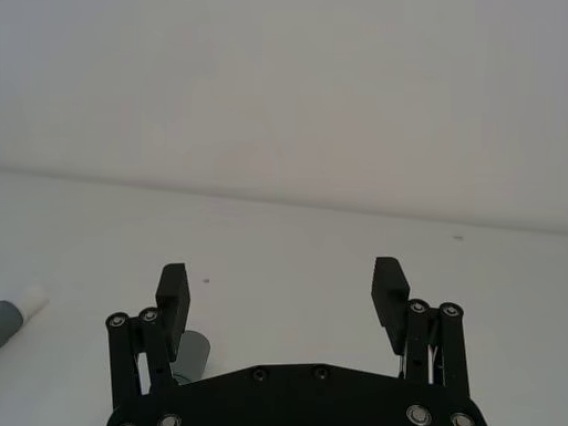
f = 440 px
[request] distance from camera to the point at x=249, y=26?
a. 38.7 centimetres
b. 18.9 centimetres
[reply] a
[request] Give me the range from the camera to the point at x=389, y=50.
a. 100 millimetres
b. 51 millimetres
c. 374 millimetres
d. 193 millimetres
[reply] c
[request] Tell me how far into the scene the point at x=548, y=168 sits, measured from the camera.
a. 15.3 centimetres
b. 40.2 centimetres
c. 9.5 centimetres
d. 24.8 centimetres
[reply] b
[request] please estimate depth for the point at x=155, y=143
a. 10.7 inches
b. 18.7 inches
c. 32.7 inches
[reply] b
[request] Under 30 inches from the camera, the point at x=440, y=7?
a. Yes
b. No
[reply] a
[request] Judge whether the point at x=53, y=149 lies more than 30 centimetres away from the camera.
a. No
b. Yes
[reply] b
